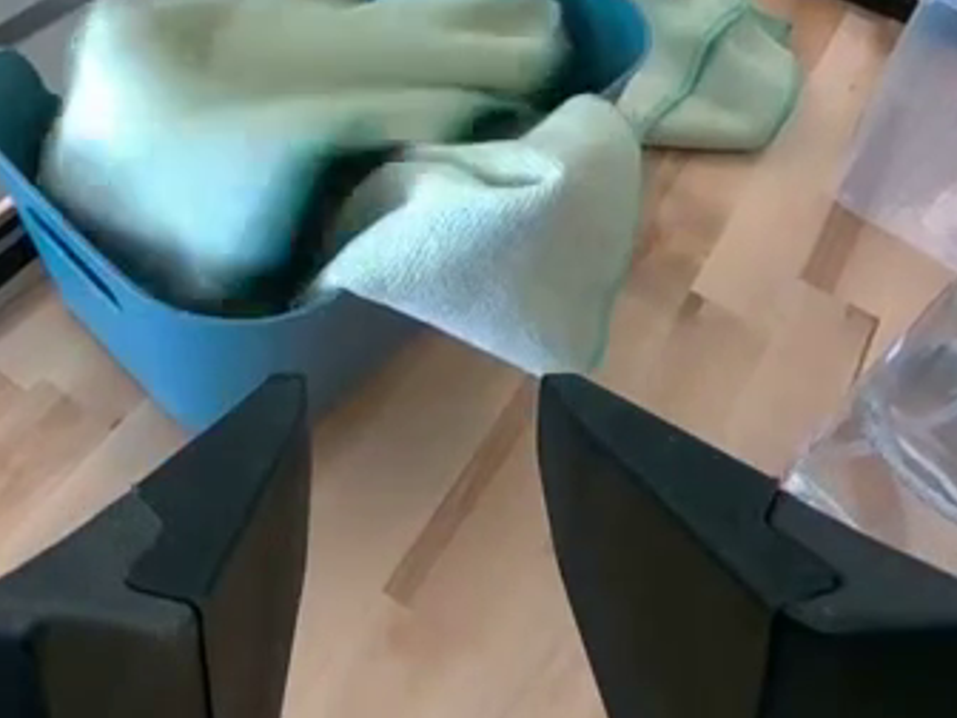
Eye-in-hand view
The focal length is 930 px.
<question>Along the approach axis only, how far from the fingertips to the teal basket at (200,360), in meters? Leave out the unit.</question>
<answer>0.20</answer>
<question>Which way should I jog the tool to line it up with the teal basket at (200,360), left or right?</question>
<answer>left</answer>
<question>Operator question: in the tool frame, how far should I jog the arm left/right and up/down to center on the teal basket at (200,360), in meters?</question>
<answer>0.06 left, 0.09 down</answer>
